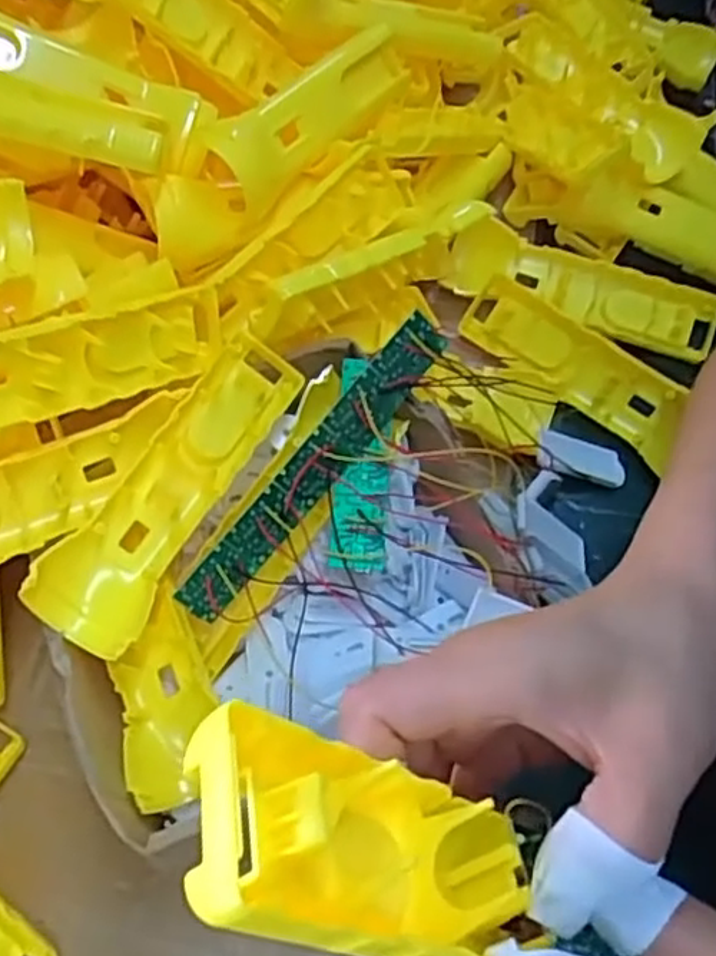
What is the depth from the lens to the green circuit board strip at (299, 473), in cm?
39.9
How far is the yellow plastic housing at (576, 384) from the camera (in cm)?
49.6
